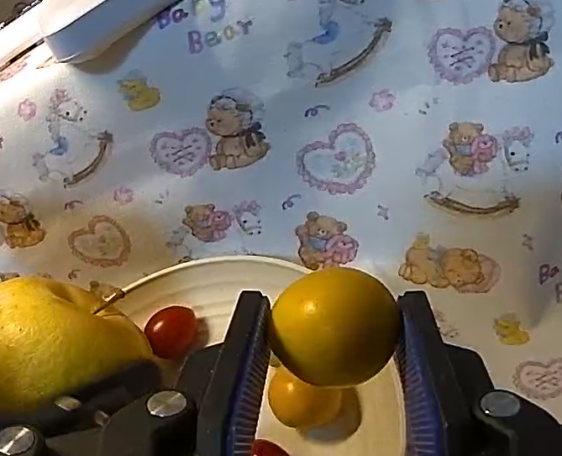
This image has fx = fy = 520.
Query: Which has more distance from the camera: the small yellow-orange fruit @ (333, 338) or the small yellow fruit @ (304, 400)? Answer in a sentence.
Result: Of the small yellow fruit @ (304, 400) and the small yellow-orange fruit @ (333, 338), the more remote from the camera is the small yellow fruit.
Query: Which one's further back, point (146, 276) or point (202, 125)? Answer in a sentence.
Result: Between point (146, 276) and point (202, 125), the greater distance from the camera belongs to point (146, 276).
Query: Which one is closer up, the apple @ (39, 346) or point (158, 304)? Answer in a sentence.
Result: Depth-wise, of the apple @ (39, 346) and point (158, 304), the nearer is the apple @ (39, 346).
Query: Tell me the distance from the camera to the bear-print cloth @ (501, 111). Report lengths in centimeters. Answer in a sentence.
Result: The camera is separated from the bear-print cloth @ (501, 111) by 19.9 centimetres.
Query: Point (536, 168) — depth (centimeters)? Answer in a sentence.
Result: Point (536, 168) has a depth from the camera of 20.2 centimetres.
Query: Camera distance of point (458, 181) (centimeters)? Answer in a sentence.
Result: The z-distance from the camera to point (458, 181) is 21.6 centimetres.
